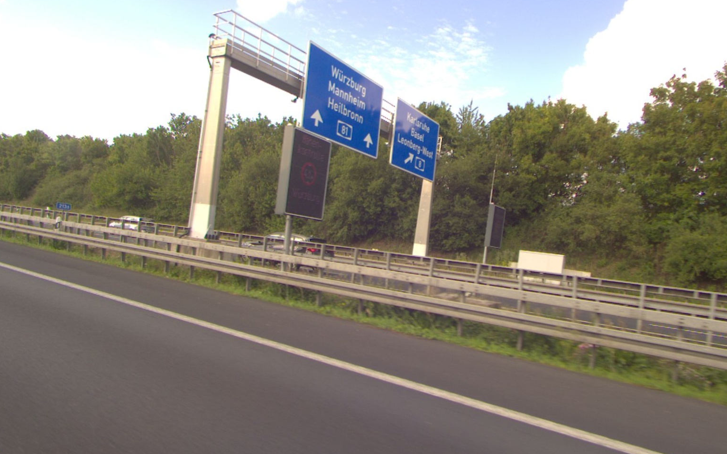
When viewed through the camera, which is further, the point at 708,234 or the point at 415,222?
the point at 415,222

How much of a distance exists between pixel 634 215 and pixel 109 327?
2956 cm

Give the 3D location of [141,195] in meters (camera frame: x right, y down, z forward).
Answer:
(-24.01, -3.26, 53.27)

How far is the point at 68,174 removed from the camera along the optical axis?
70720 mm

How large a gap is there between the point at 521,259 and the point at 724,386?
2024 centimetres

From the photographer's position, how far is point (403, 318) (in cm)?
1078

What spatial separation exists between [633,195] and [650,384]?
2320 cm

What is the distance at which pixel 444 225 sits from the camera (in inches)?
1279

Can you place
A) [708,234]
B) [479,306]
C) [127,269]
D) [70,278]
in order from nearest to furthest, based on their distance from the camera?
[479,306], [70,278], [127,269], [708,234]

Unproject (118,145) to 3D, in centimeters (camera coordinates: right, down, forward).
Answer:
(-3688, -1169, 7489)

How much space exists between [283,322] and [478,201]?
26601mm

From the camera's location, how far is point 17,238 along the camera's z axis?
2135cm

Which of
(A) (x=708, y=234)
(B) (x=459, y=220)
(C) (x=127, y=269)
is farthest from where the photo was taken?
(B) (x=459, y=220)

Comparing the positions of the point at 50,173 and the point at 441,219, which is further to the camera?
the point at 50,173

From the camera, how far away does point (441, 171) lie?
1298 inches

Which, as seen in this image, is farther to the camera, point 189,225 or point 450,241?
point 450,241

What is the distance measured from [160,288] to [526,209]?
27.8m

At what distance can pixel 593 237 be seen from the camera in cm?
2729

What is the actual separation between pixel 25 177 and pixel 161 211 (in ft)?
127

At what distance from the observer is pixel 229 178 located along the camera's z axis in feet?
163

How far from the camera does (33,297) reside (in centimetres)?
865

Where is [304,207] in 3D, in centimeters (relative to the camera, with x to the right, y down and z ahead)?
(-175, -54, 1431)

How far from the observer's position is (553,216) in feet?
101
